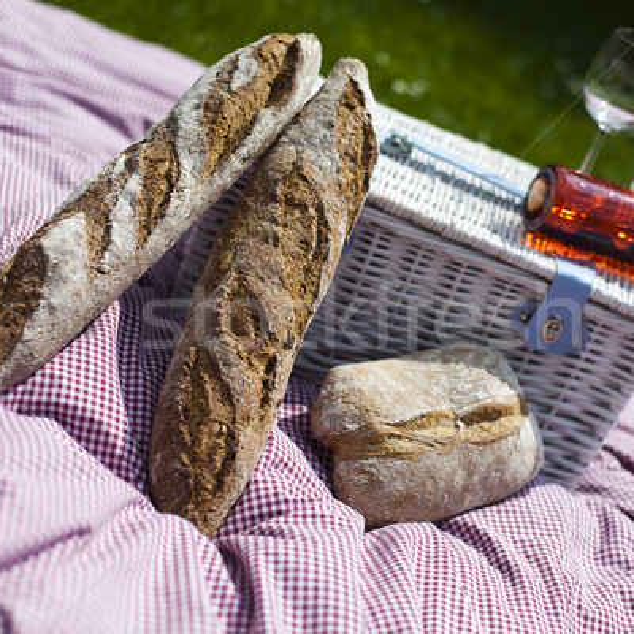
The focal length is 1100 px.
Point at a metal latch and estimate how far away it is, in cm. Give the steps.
Position in the image: (558, 313)
Edge pixels: (539, 351), (582, 267)
Apparent size = √((582 − 539)² + (351 − 267)²) = 94 px
Physical size ≈ 8.7 cm
Distance = focal length × physical size / apparent size = 1100 × 8.7 / 94 = 101.8 cm
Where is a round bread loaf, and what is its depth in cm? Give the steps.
Position in the image: (427, 433)
Edge pixels: (317, 438), (538, 428)
Apparent size = √((538 − 317)² + (438 − 428)²) = 221 px
Physical size ≈ 18.7 cm
Distance = focal length × physical size / apparent size = 1100 × 18.7 / 221 = 93.1 cm
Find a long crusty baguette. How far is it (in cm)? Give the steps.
Position in the image: (259, 303)
Edge pixels: (178, 512), (354, 61)
Apparent size = √((354 − 178)² + (512 − 61)²) = 484 px
Physical size ≈ 38.6 cm
Distance = focal length × physical size / apparent size = 1100 × 38.6 / 484 = 87.7 cm
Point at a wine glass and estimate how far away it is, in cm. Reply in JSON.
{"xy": [623, 83], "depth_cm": 107.0}
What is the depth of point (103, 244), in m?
0.85
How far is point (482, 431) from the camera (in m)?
0.94
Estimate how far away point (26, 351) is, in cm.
81.2
